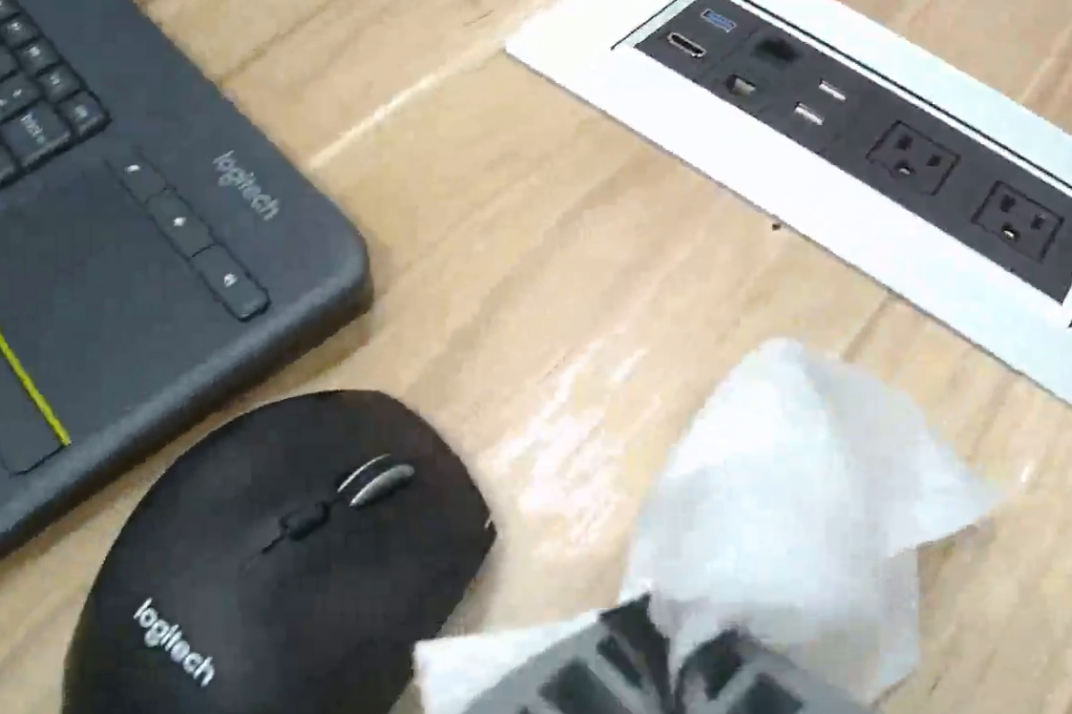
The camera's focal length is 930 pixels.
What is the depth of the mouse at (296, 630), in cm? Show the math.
Real span ≈ 6.7 cm
Edge pixels: (129, 516), (397, 699)
Span in pixels = √((397 − 129)² + (699 − 516)²) = 325 px
Distance = focal length × real span / span in pixels = 930 × 6.7 / 325 = 19.2 cm
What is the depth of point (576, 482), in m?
0.24
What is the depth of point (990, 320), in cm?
29.3
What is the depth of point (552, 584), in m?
0.23
